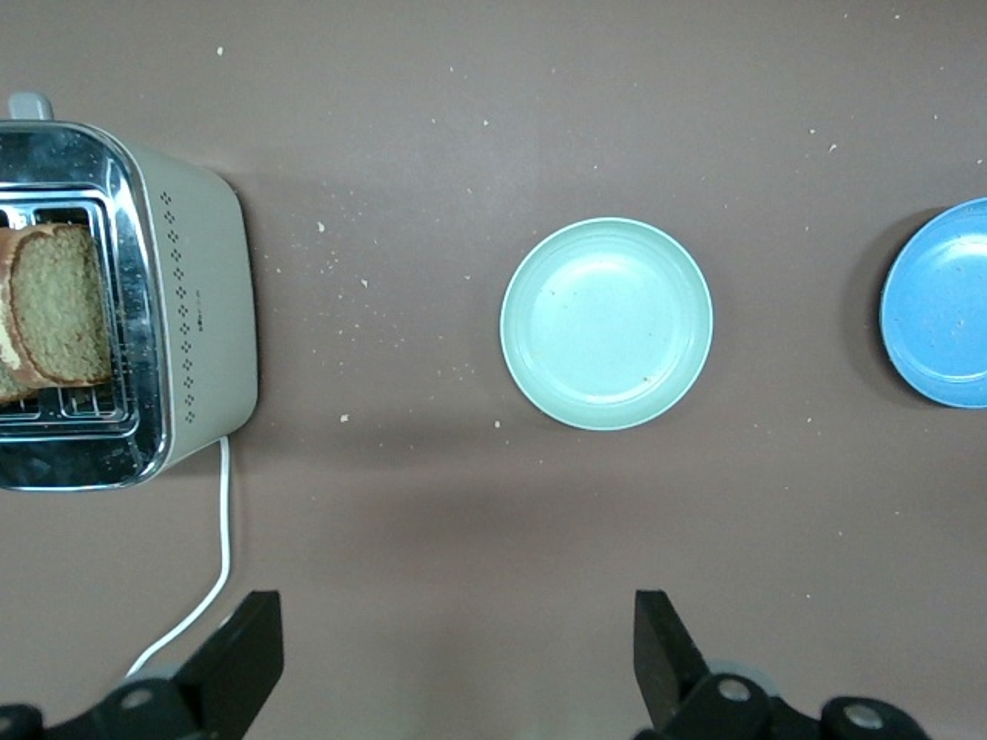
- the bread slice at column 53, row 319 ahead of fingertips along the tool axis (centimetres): 21.4
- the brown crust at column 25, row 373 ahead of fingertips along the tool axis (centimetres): 20.2
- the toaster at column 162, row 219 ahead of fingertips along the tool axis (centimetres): 25.8
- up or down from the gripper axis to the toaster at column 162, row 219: up
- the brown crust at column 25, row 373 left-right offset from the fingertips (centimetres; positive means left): +27.9
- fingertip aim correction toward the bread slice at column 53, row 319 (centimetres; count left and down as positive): +26.9, -7.9
